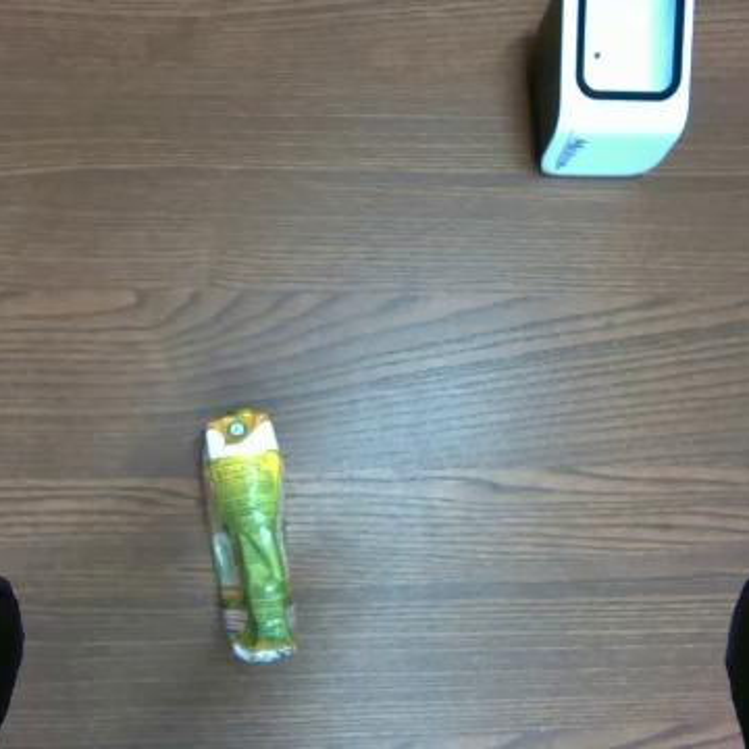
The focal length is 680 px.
Give me the side offset to the green packet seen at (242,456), measured from the fingertips.
Answer:
Left by 67 mm
How far should I advance the hand so its fingertips are level with the green packet?
Answer:
247 mm
